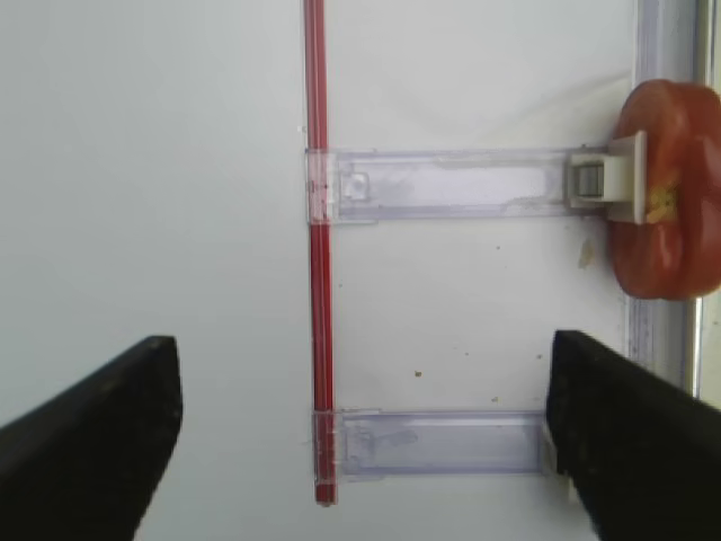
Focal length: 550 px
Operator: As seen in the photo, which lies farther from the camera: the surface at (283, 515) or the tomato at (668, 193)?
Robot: the surface at (283, 515)
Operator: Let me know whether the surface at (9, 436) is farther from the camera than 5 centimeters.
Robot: yes
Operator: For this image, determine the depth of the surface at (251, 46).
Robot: 28.3 centimeters
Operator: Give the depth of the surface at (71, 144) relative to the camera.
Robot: 29.3 centimeters
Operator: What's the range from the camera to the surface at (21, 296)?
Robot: 30.4 centimeters
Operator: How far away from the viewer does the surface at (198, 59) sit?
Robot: 28.5 centimeters
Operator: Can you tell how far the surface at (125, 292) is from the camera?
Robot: 30.1 centimeters
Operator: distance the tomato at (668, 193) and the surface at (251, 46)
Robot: 20.6 centimeters
